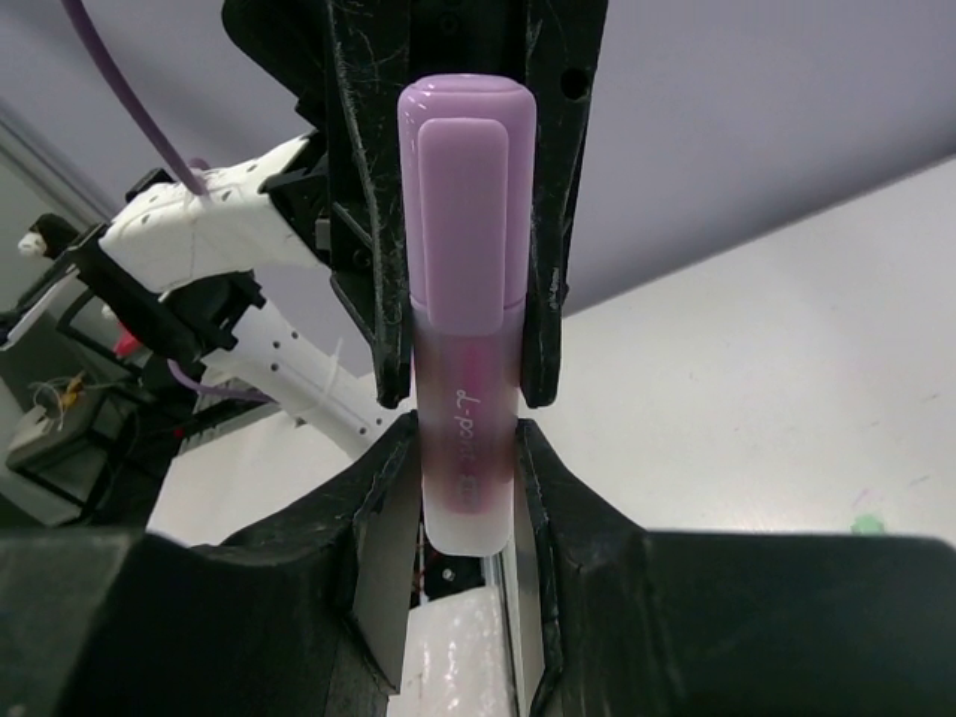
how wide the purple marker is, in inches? 0.9 inches
